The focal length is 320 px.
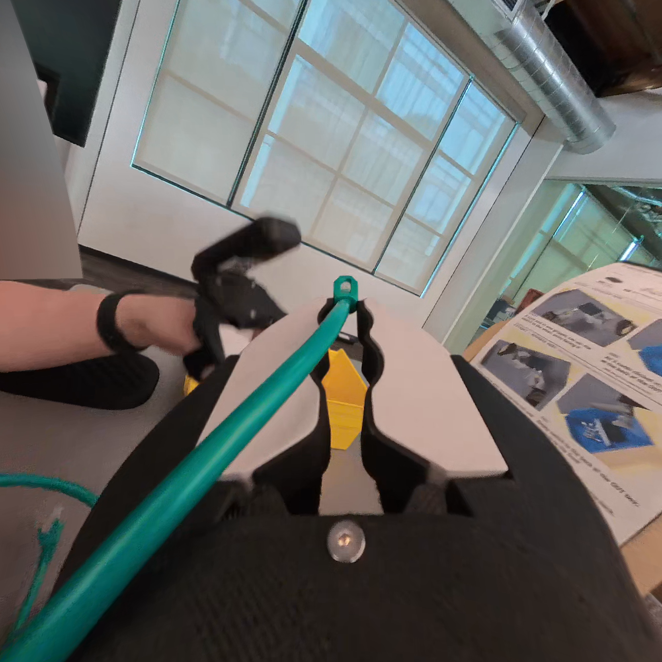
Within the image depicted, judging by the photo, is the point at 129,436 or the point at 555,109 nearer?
the point at 129,436

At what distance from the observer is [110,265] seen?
2560mm

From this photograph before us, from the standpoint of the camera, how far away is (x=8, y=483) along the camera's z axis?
303mm

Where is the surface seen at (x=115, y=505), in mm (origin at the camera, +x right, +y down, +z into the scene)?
(-39, 32, 63)

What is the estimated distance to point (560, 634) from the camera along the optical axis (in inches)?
1.61

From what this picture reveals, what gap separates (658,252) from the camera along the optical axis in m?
4.504

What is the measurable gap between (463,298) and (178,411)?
144.76 inches

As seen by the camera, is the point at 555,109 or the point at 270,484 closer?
the point at 270,484

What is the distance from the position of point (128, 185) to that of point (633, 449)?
306.3 cm

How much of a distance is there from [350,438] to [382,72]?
10.489ft

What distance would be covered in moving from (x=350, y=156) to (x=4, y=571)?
3.180 m

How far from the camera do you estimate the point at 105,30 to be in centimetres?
104.2

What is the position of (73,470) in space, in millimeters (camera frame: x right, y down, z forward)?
(-266, 144, 360)

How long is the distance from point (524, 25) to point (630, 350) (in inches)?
110.73

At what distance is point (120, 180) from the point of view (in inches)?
95.85

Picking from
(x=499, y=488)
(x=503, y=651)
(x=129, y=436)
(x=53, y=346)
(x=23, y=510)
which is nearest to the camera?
(x=503, y=651)

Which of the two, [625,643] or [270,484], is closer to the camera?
[625,643]

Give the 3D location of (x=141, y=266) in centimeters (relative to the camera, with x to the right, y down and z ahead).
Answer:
(-156.6, -54.8, 277.4)

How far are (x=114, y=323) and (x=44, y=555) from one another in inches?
7.83

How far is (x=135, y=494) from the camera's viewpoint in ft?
0.211

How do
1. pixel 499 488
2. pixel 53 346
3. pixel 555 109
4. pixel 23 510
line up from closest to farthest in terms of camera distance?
pixel 499 488
pixel 23 510
pixel 53 346
pixel 555 109

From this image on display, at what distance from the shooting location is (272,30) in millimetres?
2326

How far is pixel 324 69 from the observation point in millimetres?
2513
